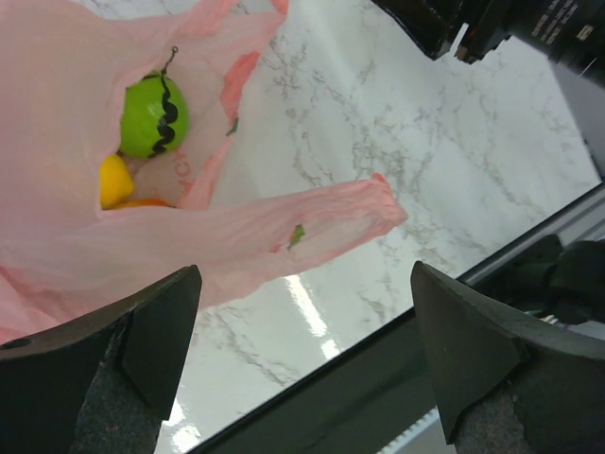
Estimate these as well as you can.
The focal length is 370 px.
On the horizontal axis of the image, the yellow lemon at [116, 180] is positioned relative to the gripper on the left.
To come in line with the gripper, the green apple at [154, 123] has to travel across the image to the right.
